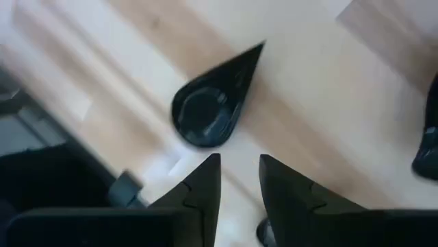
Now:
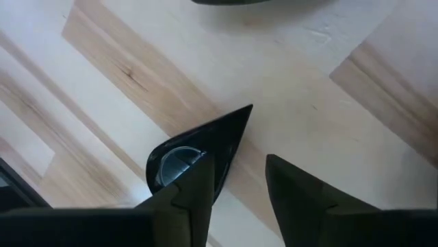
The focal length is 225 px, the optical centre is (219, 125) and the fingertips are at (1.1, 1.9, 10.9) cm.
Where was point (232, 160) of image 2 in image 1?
[244, 98]
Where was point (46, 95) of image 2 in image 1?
[83, 47]
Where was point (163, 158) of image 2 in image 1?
[186, 100]
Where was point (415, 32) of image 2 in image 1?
out of view
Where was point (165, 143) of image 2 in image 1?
[188, 85]
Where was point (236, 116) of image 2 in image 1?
[247, 58]
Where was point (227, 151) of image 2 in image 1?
[240, 91]
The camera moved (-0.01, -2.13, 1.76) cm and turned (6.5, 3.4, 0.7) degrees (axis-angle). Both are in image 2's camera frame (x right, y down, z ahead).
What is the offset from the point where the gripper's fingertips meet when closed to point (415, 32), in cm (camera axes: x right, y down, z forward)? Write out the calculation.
Same point in image 1: out of view, so can't triangulate
Depth ≈ 9.9 cm
Right of the camera = (x - centre x) * depth / focal length = (415 - 219) * 9.9 / 225 = 8.6 cm
Down from the camera = (y - centre y) * depth / focal length = (32 - 125) * 9.9 / 225 = -4.1 cm
Offset = (right, down, depth) - fingertips = (8.6, -4.1, 9.9) - (1.1, 1.9, 10.9) = (7.5, -6.0, -1.0) cm
Would closing now pinch that exact spot? no
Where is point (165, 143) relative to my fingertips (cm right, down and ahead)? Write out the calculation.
Same point in image 1: (188, 85)
Lens distortion: small
Corrected for the turn = (188, 85) rotated by (-6.5, -3.4, -0.7) degrees = (174, 111)
Parallax in y = 111 - 143 = -32 px
Pixels from centre = 111 - 125 = -14 px
Depth = (focal length * move down - pixels from centre * move ahead) / parallax = (225 * (-2.13) - (-14) * 1.76) / (-32) = (-479.25 - (-24.64)) / (-32) = -454.61 / (-32) = 14.2 cm
Right of the camera = (x - centre x) * depth / focal length = (165 - 219) * 14.2 / 225 = -3.4 cm
Down from the camera = (y - centre y) * depth / focal length = (143 - 125) * 14.2 / 225 = 1.1 cm
Offset = (right, down, depth) - fingertips = (-3.4, 1.1, 14.2) - (1.1, 1.9, 10.9) = (-4.5, -0.8, 3.3) cm
Would closing now pinch that exact spot? no
